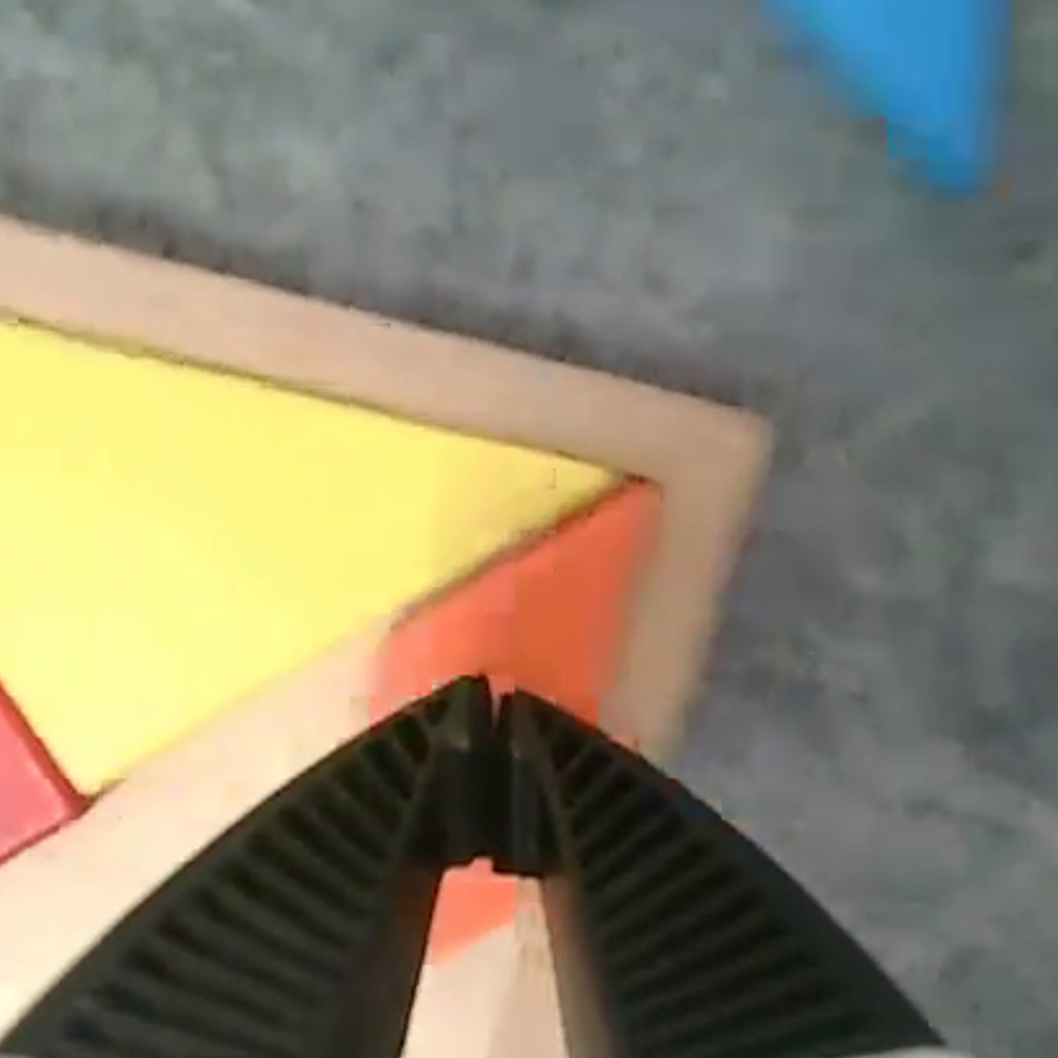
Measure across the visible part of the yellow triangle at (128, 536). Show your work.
Real span: about 4.7 cm
Endpoints: (69, 774), (171, 365)
Apparent span = sqrt((171 - 69)^2 + (774 - 365)^2) = 422 px
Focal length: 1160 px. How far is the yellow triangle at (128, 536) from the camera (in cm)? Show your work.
Depth = focal length * real span / apparent span = 1160 * 4.7 / 422 = 12.9 cm
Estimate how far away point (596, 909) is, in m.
0.095
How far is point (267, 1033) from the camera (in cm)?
8.0
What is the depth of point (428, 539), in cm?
12.8
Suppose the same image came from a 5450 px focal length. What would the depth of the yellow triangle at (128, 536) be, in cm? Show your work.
Depth = focal length * real span / apparent span = 5450 * 4.7 / 422 = 60.7 cm
